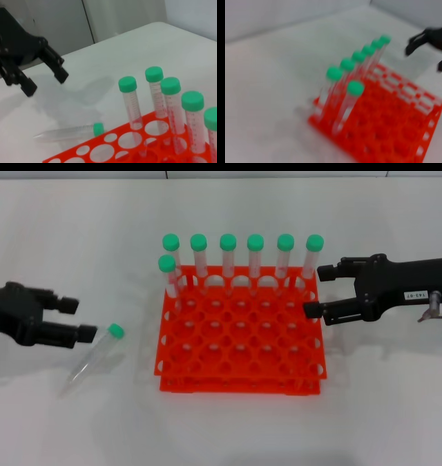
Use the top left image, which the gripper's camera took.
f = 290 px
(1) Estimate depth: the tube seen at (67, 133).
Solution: 477 mm
